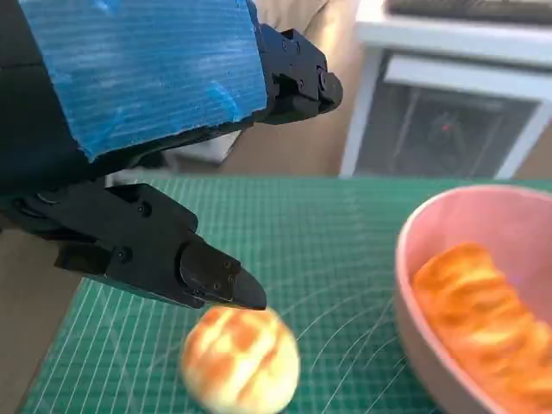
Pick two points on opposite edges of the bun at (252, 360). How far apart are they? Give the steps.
True size ≈ 7.7 cm
Opposite edges: (180, 360), (299, 360)
Size in the image = 299 − 180 = 119 px
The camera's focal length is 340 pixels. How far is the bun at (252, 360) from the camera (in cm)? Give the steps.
Distance from the camera = focal length × true size / size in the image = 340 × 7.7 / 119 = 22.0 cm
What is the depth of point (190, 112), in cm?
6.4
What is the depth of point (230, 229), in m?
0.349
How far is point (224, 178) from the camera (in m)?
0.414
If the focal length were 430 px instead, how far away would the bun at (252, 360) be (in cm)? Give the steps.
Distance from the camera = focal length × true size / size in the image = 430 × 7.7 / 119 = 27.8 cm
